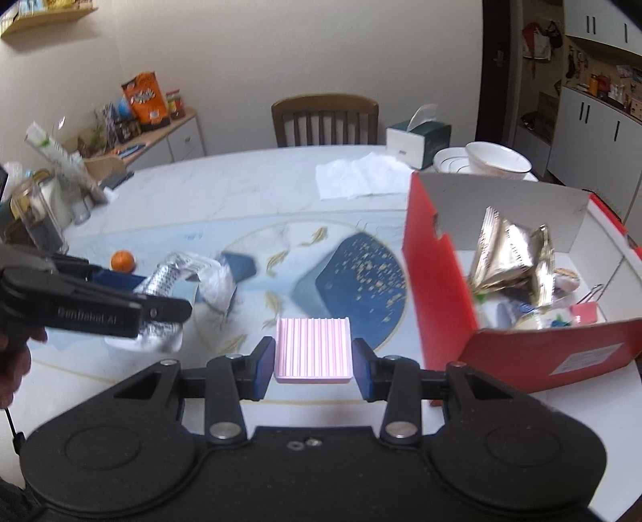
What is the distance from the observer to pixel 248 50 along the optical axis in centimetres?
97.3

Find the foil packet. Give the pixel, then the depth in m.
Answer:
(165, 277), 0.215 m

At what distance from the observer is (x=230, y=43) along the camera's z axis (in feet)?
3.102

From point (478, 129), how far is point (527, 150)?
561 millimetres

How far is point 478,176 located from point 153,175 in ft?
2.366

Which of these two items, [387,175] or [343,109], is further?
[343,109]

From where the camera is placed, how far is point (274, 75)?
1055mm

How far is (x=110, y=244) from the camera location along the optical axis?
449mm

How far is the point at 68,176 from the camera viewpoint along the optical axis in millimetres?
496

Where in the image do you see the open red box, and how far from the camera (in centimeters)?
(437, 289), 22.3 centimeters

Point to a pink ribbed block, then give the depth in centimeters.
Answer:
(313,347), 15.0 centimeters

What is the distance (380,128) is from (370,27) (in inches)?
18.66

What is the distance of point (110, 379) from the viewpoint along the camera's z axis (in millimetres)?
254

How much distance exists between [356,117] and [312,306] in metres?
1.063

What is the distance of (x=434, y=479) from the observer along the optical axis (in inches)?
1.59

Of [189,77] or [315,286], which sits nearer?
[315,286]

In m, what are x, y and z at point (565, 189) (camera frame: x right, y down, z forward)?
(0.325, -0.110, 0.273)

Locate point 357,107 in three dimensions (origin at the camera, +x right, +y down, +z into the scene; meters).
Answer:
(0.171, -0.668, 1.057)

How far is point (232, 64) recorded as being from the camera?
1.010m

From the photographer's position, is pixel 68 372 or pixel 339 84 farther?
pixel 339 84
